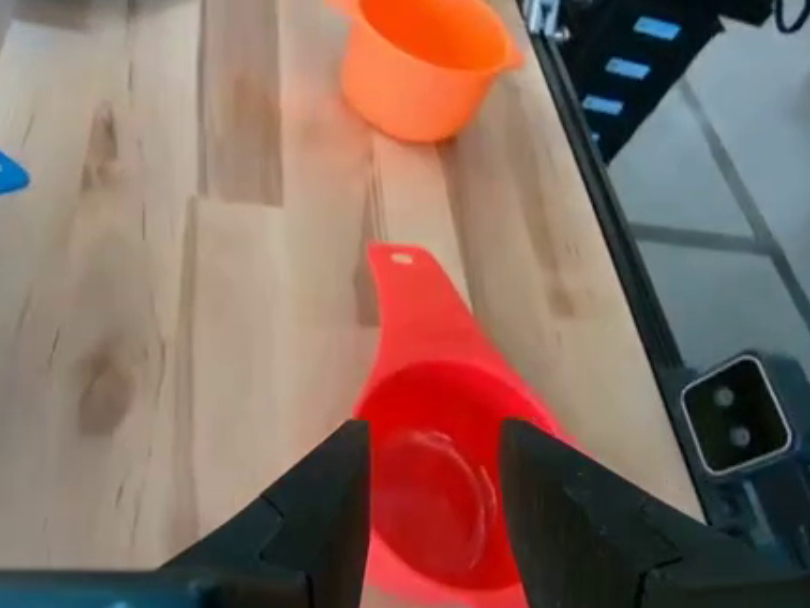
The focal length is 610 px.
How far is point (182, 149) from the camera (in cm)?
28.9
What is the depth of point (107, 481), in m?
0.20
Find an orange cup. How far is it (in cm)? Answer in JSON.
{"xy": [422, 66], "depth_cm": 29.1}
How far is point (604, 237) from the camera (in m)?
0.35
